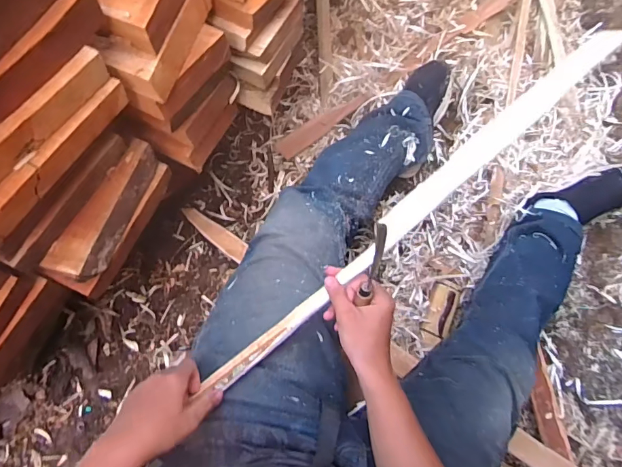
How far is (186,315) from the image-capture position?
0.821 metres

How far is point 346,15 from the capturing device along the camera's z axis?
3.367 feet

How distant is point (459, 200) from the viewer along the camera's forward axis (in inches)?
38.22

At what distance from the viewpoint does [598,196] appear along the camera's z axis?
0.912 meters

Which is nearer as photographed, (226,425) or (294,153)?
(226,425)

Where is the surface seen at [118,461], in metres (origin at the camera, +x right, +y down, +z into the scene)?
(-0.185, 0.218, 0.424)

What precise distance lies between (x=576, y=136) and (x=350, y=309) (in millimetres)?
825

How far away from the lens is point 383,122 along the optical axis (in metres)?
0.823

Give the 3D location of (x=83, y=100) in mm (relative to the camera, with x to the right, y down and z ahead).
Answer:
(-229, -134, 437)

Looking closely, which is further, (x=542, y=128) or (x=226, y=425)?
(x=542, y=128)

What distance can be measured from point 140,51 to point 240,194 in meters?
0.443

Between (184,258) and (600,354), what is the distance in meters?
0.827

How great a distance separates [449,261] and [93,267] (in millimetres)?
682

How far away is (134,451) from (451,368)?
451 mm

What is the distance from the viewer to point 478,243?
0.941m

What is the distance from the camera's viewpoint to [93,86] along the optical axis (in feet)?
1.440

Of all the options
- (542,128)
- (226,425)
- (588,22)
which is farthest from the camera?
(588,22)

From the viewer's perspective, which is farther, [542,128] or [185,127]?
[542,128]

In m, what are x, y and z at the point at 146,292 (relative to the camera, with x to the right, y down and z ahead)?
(-0.299, 0.106, 0.796)

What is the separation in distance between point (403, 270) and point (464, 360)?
25.8cm

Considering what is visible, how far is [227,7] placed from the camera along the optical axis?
1.787 ft

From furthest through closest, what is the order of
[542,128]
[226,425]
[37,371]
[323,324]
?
[542,128] > [37,371] > [323,324] > [226,425]

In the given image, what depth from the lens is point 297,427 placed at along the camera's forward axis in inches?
21.09
